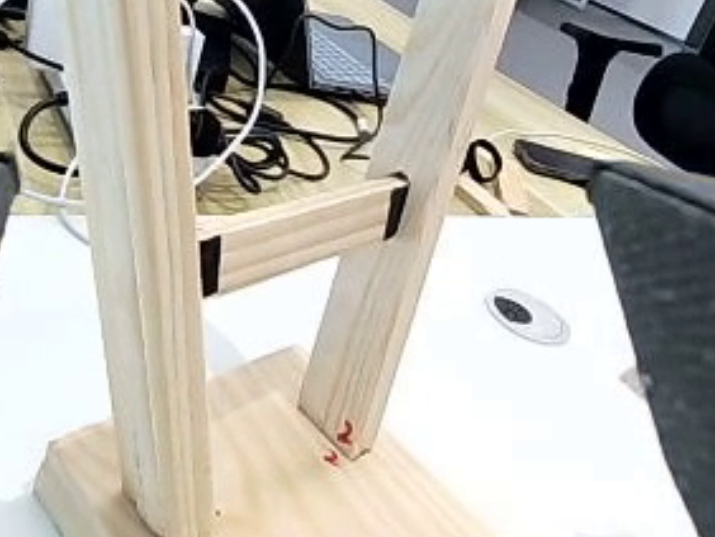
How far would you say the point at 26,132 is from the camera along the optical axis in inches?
21.15

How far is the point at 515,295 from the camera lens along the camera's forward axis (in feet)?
1.888

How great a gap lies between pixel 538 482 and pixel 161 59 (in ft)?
1.058

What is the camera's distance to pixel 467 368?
48.4cm

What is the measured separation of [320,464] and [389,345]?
0.058m

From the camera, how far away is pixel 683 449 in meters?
0.084

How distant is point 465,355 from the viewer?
1.619 ft

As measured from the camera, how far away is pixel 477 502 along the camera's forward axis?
1.298 ft

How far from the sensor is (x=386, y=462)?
1.140ft

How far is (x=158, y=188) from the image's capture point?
0.645ft

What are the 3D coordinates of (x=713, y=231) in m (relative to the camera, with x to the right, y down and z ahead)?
(0.033, -0.004, 0.073)

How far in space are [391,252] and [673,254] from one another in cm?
23.3

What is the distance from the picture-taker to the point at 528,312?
0.560 m

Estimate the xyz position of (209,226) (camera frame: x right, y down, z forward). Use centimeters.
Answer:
(-4.9, -1.4, 25.0)

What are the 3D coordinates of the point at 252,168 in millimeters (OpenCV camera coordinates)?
(-83, -79, 592)
